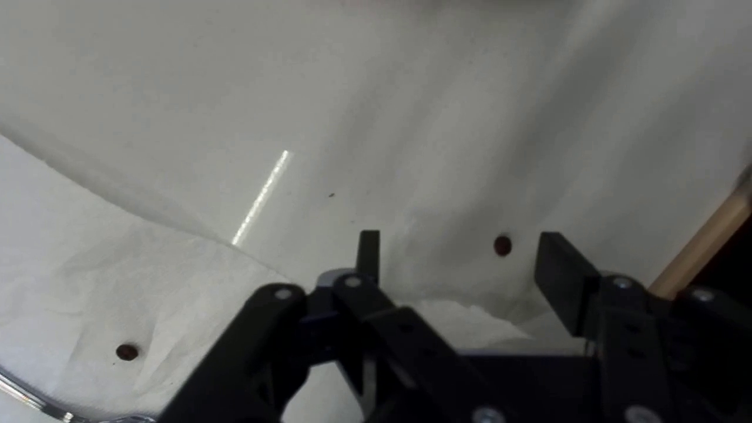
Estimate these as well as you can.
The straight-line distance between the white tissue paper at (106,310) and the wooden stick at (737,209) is 295 mm.
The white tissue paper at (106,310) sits 195 mm from the camera.
